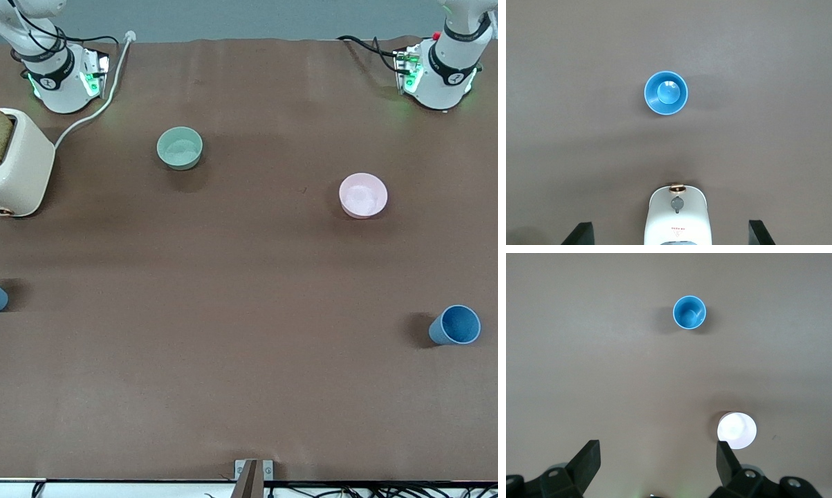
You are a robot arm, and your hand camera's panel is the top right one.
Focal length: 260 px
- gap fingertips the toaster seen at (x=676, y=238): 34.3 cm.
